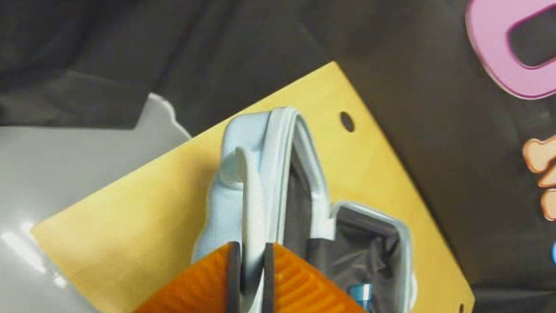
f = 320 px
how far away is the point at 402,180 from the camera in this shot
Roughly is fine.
About 76 centimetres.
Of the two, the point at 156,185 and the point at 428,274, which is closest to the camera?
The point at 156,185.
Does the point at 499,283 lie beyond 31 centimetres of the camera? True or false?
True.
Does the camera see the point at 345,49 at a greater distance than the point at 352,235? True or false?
True.
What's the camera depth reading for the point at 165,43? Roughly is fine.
About 77 centimetres.
